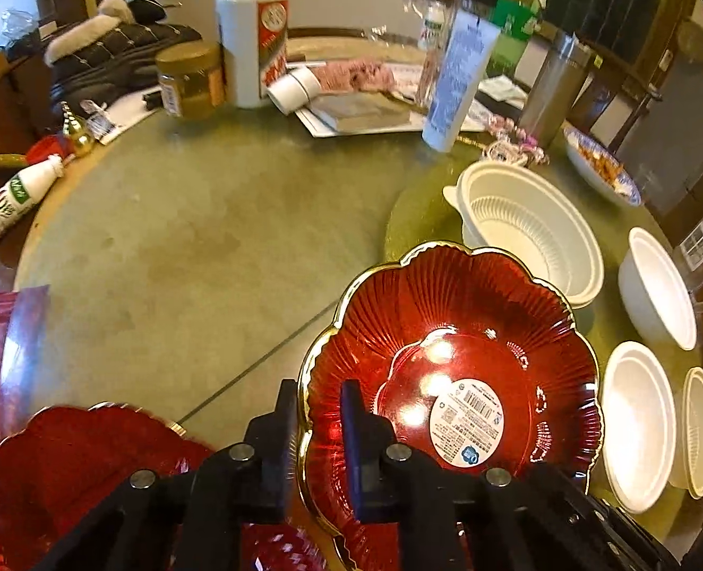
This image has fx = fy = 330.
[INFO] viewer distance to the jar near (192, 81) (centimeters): 26.2
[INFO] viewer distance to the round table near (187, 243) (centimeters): 24.6
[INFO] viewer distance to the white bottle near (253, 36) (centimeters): 25.1
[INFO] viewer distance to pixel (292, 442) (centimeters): 8.3
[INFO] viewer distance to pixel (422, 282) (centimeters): 16.1
